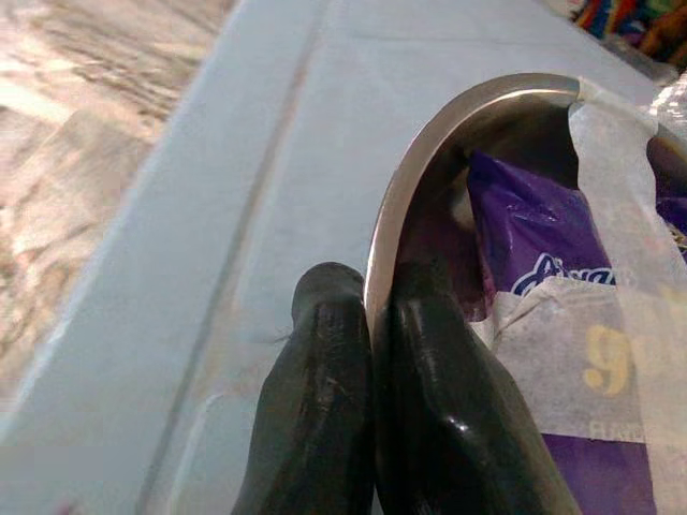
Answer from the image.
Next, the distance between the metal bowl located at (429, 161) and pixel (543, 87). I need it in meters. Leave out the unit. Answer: 0.053
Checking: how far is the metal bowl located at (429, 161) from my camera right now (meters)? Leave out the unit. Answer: 0.101
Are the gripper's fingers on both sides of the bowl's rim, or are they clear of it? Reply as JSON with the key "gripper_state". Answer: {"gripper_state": "on both sides of the rim"}
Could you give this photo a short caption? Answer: Two dark gripper fingers pinch the rim of a metal bowl holding purple packaging on a pale blue surface.
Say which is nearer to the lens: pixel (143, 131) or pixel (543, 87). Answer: pixel (543, 87)
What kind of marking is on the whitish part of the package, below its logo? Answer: A yellowish number 9
